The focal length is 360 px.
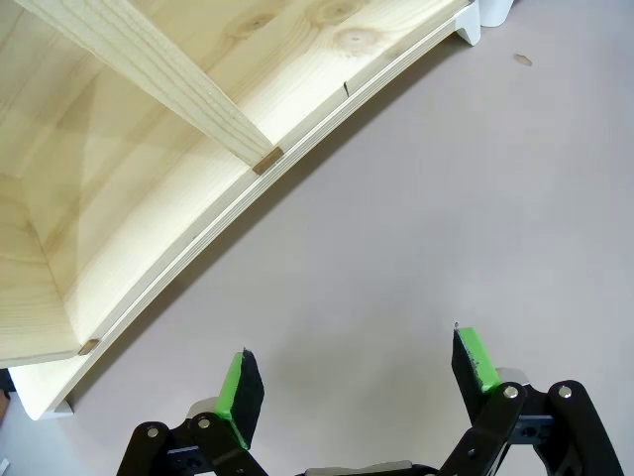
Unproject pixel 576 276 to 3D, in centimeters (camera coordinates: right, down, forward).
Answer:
(18.4, 2.3, 20.8)

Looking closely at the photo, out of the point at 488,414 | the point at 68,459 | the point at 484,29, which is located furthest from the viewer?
the point at 68,459

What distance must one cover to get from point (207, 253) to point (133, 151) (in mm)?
99

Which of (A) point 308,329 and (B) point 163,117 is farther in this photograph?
(A) point 308,329

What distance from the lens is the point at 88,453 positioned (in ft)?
0.969

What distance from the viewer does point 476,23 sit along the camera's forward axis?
0.219 m

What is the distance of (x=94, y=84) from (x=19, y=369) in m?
0.294

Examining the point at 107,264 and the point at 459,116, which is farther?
the point at 459,116

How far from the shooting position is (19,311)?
7.12 inches

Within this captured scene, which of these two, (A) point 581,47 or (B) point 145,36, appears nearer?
(B) point 145,36

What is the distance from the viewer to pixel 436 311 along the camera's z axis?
0.231 m

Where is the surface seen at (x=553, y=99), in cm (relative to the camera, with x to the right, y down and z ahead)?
(18.4, -11.2, 22.1)

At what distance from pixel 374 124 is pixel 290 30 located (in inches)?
3.66

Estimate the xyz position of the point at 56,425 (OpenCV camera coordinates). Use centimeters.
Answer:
(-31.4, 22.0, 31.1)

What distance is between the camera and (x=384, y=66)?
19.6 centimetres

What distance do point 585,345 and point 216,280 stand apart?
286 mm

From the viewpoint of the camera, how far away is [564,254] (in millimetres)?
212

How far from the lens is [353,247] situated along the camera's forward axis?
0.249m

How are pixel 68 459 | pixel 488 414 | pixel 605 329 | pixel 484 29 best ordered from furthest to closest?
pixel 68 459
pixel 484 29
pixel 605 329
pixel 488 414

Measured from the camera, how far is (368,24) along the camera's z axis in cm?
18.8

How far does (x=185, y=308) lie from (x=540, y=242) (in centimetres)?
27.5

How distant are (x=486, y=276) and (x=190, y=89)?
0.687 feet

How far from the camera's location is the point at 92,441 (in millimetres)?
294
